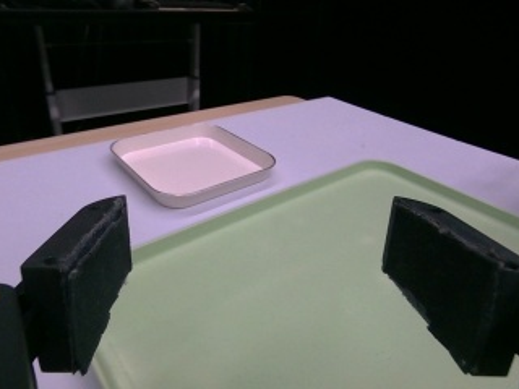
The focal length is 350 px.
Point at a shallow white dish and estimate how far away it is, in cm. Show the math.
Pixel: (192, 162)
Edges: (133, 177), (265, 150)
Apparent span = sqrt((265 - 133)^2 + (177 - 150)^2) = 135 px
True span: about 15.7 cm
Distance from the camera = focal length * true span / apparent span = 350 * 15.7 / 135 = 40.7 cm
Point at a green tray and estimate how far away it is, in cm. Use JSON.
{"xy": [261, 305], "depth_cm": 24.2}
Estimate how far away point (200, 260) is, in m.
0.275
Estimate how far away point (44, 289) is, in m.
0.056
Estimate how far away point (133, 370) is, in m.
0.195
